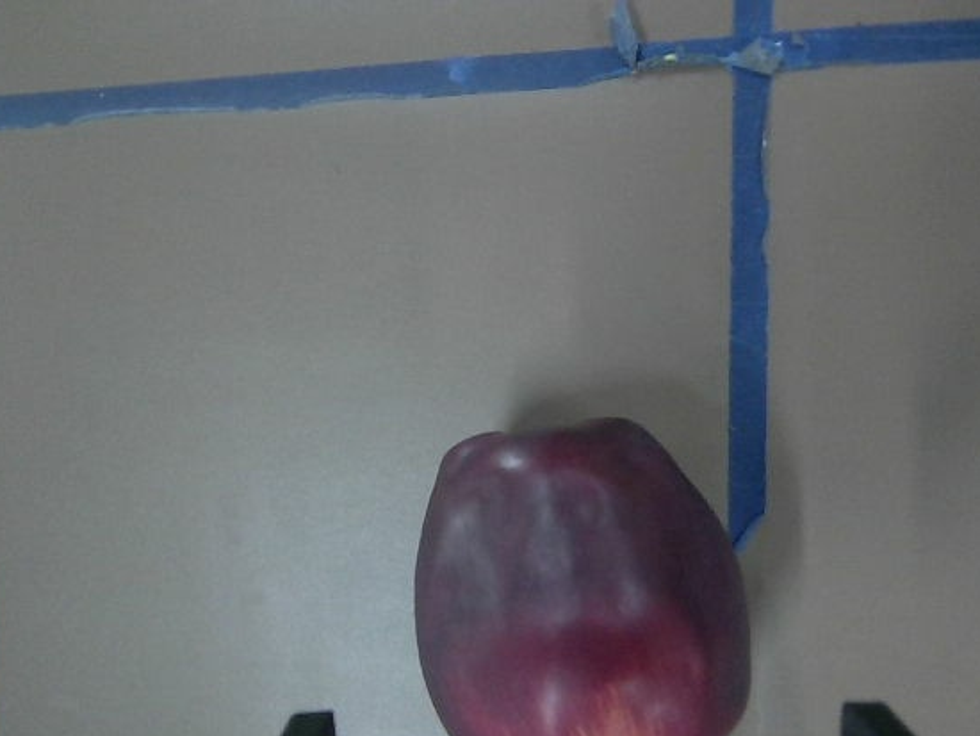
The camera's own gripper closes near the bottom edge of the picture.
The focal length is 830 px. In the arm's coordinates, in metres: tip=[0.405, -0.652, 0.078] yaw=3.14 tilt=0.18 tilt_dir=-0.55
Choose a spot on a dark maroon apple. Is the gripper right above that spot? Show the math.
Dark maroon apple: at (583, 615)
Where the gripper would land: (588, 704)
Gap right in the image ~ 0.000 m
Gap up in the image ~ 0.017 m
Image right, in the arm's axes = (cos(yaw), sin(yaw)) = (cos(3.14), sin(3.14)) = (-1.000, 0.002)
Image up, in the arm's axes = (-sin(yaw), cos(yaw)) = (-0.002, -1.000)
Move = gap right * image right + gap up * image up = 0.000 * (-1.000, 0.002) + 0.017 * (-0.002, -1.000) = (0.000, -0.017) m
Goal = tip + move = (0.405, -0.652) + (0.000, -0.017) = (0.405, -0.669) m
Distance to move = sqrt(0.000**2 + (-0.017)**2) = 0.017 m
Lined up (within 0.02 m)? 0.017 < 0.02, so yes
